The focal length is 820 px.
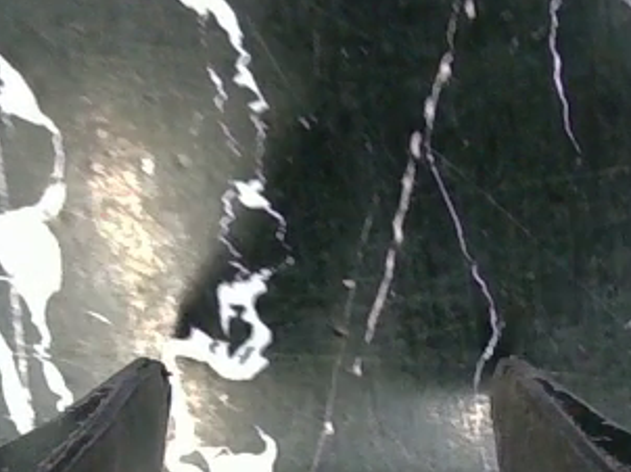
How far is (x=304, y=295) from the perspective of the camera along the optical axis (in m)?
0.154

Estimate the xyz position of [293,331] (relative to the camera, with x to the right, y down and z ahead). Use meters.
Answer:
(-0.004, 0.018, 0.156)

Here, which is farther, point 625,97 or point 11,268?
point 11,268

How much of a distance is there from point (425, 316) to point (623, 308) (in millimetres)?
36

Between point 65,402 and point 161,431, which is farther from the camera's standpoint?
point 65,402

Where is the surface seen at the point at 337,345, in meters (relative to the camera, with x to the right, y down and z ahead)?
(0.004, 0.021, 0.156)

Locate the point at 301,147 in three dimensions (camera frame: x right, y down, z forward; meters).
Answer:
(-0.002, -0.015, 0.146)

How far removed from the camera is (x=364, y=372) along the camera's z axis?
6.17 inches

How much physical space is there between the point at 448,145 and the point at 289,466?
7.2 cm

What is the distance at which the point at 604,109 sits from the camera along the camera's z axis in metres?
0.138

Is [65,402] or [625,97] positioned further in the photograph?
[65,402]

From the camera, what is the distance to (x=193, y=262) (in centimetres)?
15.4

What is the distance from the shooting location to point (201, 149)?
0.485 feet

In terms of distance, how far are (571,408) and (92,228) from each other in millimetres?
91

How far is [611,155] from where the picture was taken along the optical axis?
14.0 cm

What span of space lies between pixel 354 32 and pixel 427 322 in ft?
0.177

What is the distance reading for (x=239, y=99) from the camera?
144mm

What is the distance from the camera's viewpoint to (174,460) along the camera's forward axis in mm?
167

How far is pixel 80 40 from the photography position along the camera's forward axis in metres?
0.145
